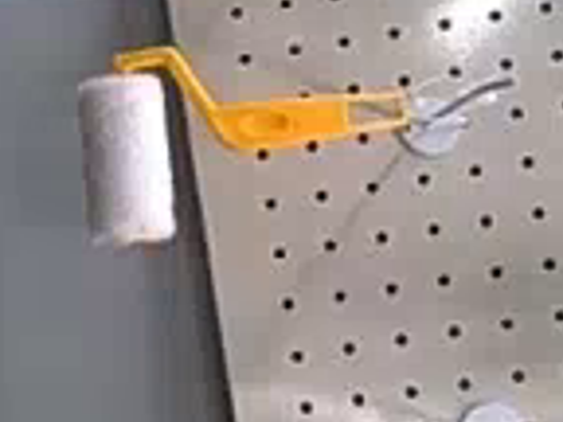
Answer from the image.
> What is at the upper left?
It is a small paint roller with a white cover.
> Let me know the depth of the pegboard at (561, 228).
51.0 centimetres.
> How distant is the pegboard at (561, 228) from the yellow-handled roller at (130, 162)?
25.2 centimetres.
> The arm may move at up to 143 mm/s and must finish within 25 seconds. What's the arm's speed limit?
143 mm/s
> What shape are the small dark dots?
Round
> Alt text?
A small paint roller with a yellow handle hangs on a metal hook on a light grey pegboard.
